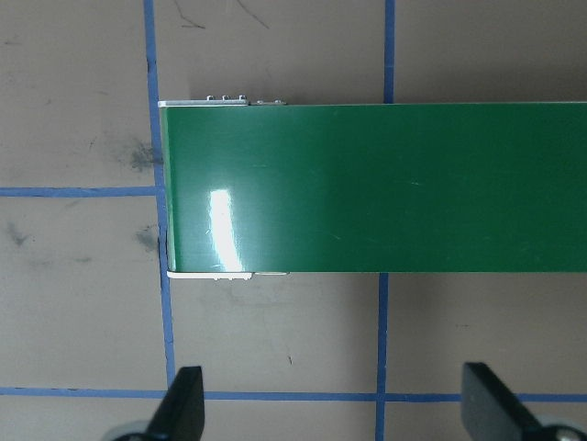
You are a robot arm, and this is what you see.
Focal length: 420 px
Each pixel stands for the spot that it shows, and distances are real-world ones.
From pixel column 263, row 311, how far is pixel column 423, row 323? -> It comes to 17.7cm.
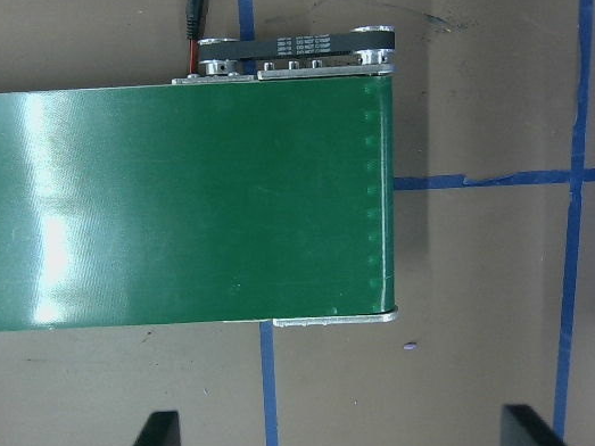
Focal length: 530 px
From pixel column 416, row 121, how far is pixel column 511, row 182? -> It comes to 8.5cm.
